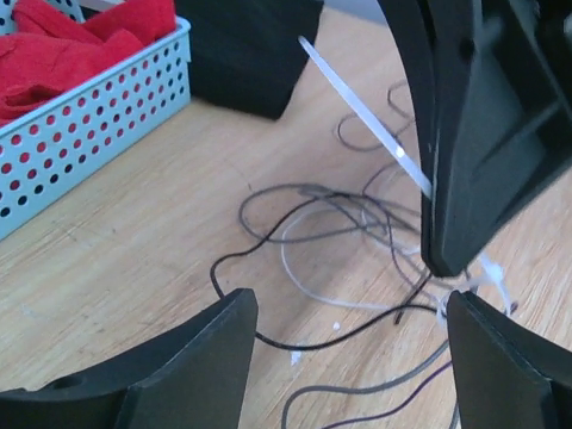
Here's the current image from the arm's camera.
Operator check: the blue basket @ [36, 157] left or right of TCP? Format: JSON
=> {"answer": "left"}
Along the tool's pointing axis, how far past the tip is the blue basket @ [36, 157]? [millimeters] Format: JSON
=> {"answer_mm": 191}
